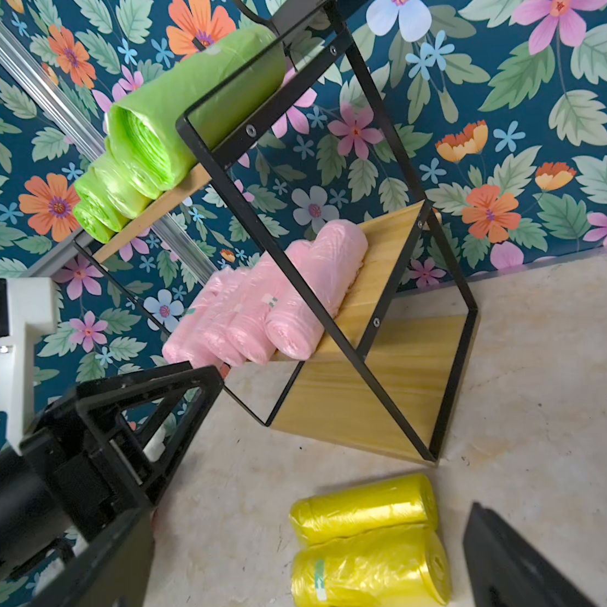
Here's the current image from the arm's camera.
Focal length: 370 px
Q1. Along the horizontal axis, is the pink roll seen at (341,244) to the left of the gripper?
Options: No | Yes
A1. No

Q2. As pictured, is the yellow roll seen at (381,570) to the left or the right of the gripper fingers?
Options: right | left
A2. right

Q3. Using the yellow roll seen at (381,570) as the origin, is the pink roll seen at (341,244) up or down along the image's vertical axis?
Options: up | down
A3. up

